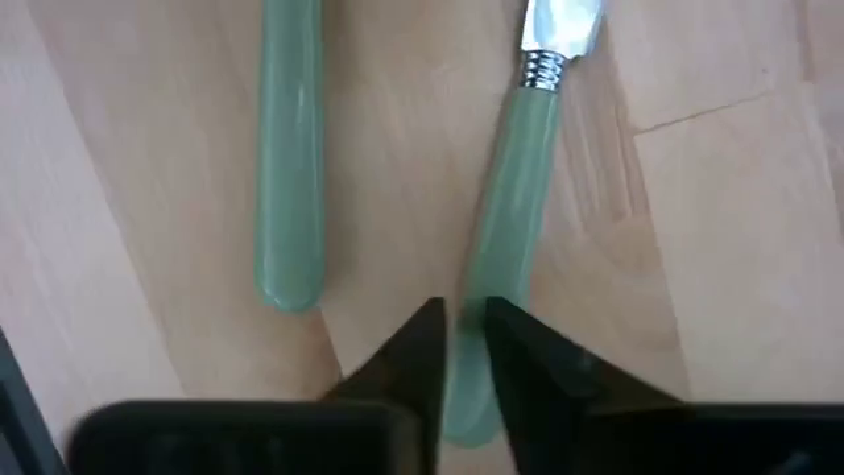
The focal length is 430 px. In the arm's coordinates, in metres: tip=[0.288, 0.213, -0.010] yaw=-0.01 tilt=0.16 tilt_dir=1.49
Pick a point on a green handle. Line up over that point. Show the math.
Green handle: at (508, 198)
Spot straight below the gripper: (466, 311)
Error right in the picture ≈ 0.007 m
Error up in the picture ≈ 0.031 m
Picture right, in the arm's axes = (cos(yaw), sin(yaw)) = (cos(-0.01), sin(-0.01)) = (1.000, -0.010)
Picture up, in the arm's axes = (-sin(yaw), cos(yaw)) = (0.010, 1.000)
Move = error right * picture right + error up * picture up = 0.007 * (1.000, -0.010) + 0.031 * (0.010, 1.000) = (0.007, 0.031) m
Goal = tip + move = (0.288, 0.213) + (0.007, 0.031) = (0.295, 0.244) m
Length of the move = sqrt(0.007^2 + 0.031^2) = 0.032 m
Lined up before moving (within 0.02 m)? 0.032 >= 0.02, so no
